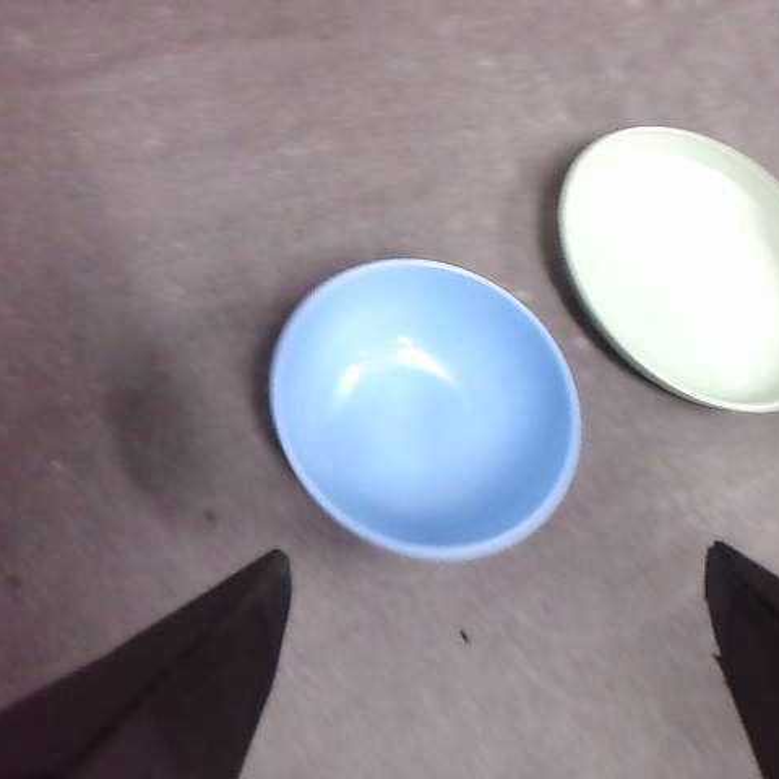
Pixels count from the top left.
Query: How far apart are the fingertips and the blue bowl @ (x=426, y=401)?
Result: roughly 9.7 inches
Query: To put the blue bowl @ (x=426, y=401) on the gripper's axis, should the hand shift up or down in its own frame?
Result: down
